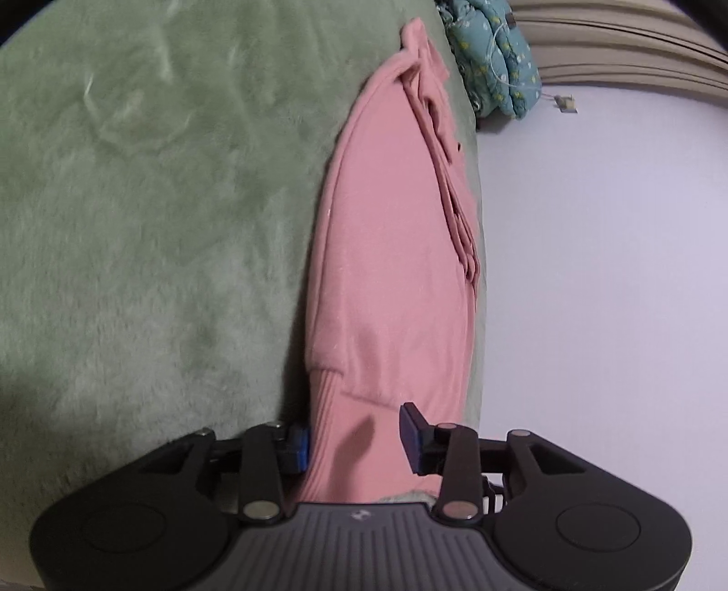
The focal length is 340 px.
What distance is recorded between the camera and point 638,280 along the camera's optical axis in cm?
79.4

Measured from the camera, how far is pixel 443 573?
0.045 meters

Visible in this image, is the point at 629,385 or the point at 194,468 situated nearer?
the point at 194,468

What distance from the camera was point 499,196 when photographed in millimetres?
1132

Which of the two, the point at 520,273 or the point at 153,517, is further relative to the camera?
the point at 520,273

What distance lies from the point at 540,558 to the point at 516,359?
96.1cm

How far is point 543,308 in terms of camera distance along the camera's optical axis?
91.8 cm

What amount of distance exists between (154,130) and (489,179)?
4.483 ft

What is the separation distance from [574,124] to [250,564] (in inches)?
69.81

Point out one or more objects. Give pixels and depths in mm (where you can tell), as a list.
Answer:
- teal patterned quilt (496,59): 917 mm
- pink sweater (391,255)
- green fleece blanket (150,218): 74 mm

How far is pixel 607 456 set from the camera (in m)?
0.690

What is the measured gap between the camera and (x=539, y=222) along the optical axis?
40.16 inches

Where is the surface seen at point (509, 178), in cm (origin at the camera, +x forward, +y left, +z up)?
(114.3, -59.5, 60.5)

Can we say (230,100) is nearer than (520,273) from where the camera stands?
Yes

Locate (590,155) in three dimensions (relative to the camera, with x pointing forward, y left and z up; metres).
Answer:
(1.017, -0.961, 0.730)

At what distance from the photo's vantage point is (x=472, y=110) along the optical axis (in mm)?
1155

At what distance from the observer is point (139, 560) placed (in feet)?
0.129

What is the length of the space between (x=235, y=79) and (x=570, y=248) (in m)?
1.148
